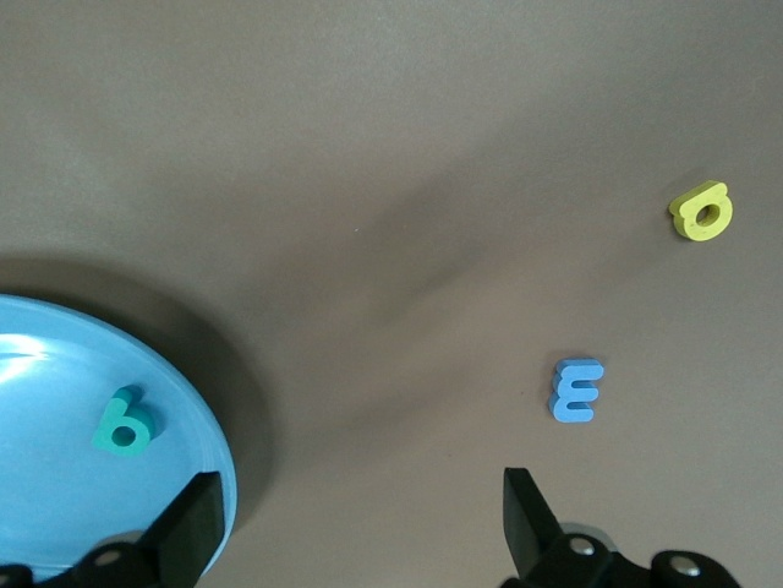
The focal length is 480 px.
the blue plate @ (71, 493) from gripper fingertips (centimeters):
18.8
